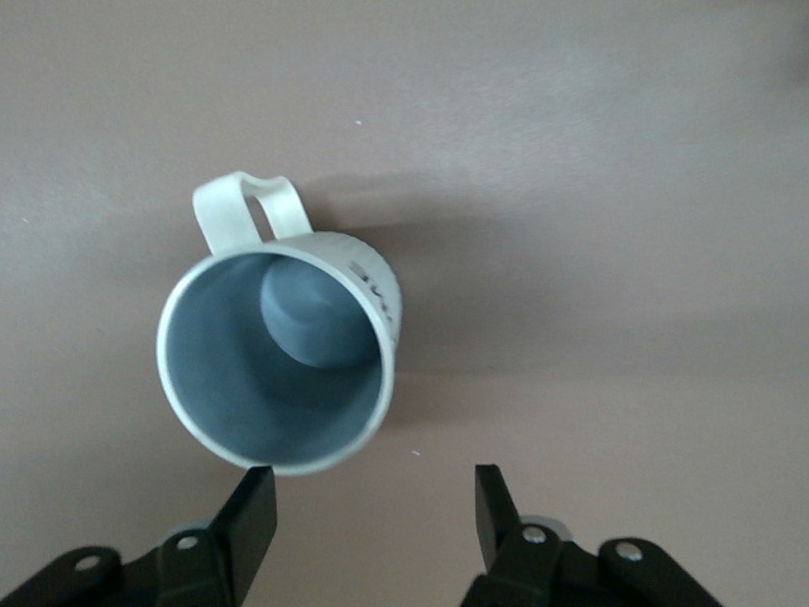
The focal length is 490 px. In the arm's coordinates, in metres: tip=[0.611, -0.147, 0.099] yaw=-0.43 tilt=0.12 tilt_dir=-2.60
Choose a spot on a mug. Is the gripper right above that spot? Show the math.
Mug: at (278, 362)
Where the gripper would land: (399, 372)
Error right in the image: about -0.062 m
Error up in the image: about 0.010 m
Image right, in the arm's axes = (cos(yaw), sin(yaw)) = (cos(-0.43), sin(-0.43)) = (0.909, -0.417)
Image up, in the arm's axes = (-sin(yaw), cos(yaw)) = (0.417, 0.909)
Move = error right * image right + error up * image up = -0.062 * (0.909, -0.417) + 0.010 * (0.417, 0.909) = (-0.052, 0.035) m
Target = tip + move = (0.611, -0.147) + (-0.052, 0.035) = (0.559, -0.112) m
Distance to move = sqrt((-0.052)^2 + 0.035^2) = 0.063 m
Lined up (within 0.02 m)? 0.063 >= 0.02, so no
